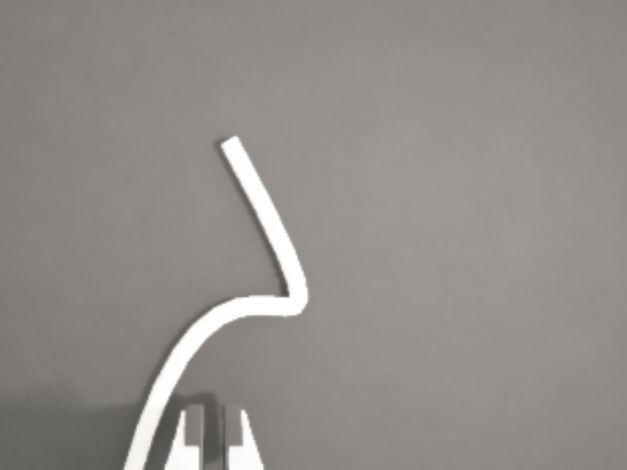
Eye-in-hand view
Looking at this photo, what's the depth of the spot at pixel (368, 1)? Answer in a sentence. -> The camera sees the spot at pixel (368, 1) at a depth of 152 millimeters.
Which of the two, the spot at pixel (503, 17) or the spot at pixel (135, 197), is further from the camera? Answer in a sentence. -> Of the spot at pixel (503, 17) and the spot at pixel (135, 197), the one with the larger depth is the spot at pixel (503, 17).
Please tell me the depth of the spot at pixel (193, 390) as seen from the camera. Answer in a sentence. -> The distance from the camera to the spot at pixel (193, 390) comes out to 146 millimeters.
Tell me the distance from the viewpoint to the spot at pixel (511, 87). Answer in a sentence. -> The distance from the camera to the spot at pixel (511, 87) comes out to 166 millimeters.
I'd like the distance from the camera to the spot at pixel (451, 91). Tell me briefly. -> The depth of the spot at pixel (451, 91) is 161 millimeters.
Are the camera and the spot at pixel (117, 173) separated by more than 70 millimeters? Return a boolean. -> true
What's the length of the vector from the spot at pixel (117, 173) to the spot at pixel (503, 17)? Answer in a sentence. -> The 3D distance between the spot at pixel (117, 173) and the spot at pixel (503, 17) comes to 122 millimeters.
